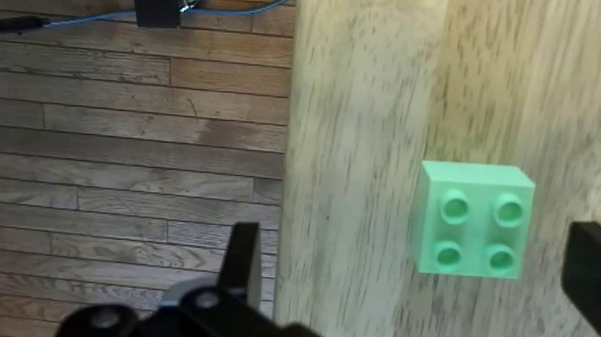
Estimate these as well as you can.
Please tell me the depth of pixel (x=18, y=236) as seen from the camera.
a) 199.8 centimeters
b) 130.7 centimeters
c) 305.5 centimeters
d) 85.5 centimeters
b

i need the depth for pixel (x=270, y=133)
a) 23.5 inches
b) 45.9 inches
b

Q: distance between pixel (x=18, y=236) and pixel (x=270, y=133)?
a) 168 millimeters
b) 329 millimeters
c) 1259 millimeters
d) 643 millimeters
d

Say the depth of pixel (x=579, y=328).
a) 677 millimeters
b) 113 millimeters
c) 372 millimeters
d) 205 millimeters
d

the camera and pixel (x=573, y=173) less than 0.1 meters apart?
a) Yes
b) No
b

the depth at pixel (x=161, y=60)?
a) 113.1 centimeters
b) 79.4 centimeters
a

